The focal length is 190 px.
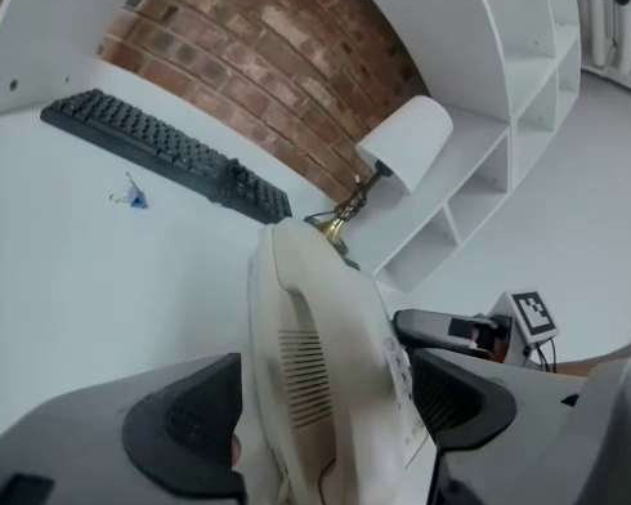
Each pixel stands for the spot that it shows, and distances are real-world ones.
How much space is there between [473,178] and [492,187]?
0.258ft

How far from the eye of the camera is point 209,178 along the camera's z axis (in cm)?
25.5

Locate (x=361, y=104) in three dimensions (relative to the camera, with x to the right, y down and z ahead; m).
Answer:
(0.121, -0.409, 0.461)

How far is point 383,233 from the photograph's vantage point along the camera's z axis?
0.447 metres

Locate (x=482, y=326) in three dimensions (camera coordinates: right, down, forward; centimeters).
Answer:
(16.3, 7.2, 14.7)

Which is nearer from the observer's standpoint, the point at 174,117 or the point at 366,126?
the point at 174,117

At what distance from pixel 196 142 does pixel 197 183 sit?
0.374 feet

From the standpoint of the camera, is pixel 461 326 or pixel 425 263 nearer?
pixel 461 326

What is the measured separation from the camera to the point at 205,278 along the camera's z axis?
0.194 m

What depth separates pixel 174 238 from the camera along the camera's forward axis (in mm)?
189

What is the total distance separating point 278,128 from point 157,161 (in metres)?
0.323

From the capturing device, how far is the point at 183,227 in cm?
20.7

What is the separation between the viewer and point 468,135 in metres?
0.347

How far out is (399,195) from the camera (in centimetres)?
44.3

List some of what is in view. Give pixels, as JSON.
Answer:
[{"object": "telephone", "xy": [321, 381]}]

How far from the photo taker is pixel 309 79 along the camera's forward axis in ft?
1.267

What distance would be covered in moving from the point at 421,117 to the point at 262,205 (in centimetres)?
33.7

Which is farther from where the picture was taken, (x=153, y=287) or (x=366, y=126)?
(x=366, y=126)
